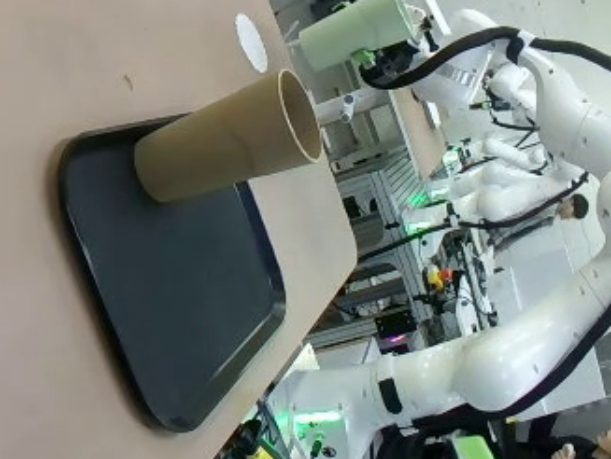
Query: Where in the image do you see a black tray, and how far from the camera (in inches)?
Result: (x=176, y=310), 23.9 inches
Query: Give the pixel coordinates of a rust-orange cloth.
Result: This image doesn't seem to have a rust-orange cloth in it.
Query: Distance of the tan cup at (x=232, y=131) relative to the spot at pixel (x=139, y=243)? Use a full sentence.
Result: The distance of the spot at pixel (x=139, y=243) from the tan cup at (x=232, y=131) is about 5.1 inches.
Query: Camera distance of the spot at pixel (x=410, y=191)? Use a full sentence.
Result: Along the camera's viewing axis, the spot at pixel (x=410, y=191) is 105.3 inches out.
